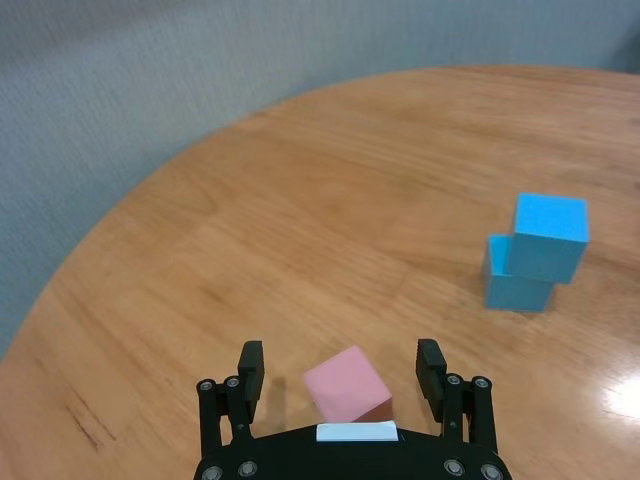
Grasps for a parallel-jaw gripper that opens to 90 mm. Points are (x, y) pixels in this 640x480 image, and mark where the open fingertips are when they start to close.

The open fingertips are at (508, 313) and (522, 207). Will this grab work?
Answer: Yes

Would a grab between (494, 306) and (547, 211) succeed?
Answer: Yes

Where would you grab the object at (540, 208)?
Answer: [[484, 263], [589, 279]]

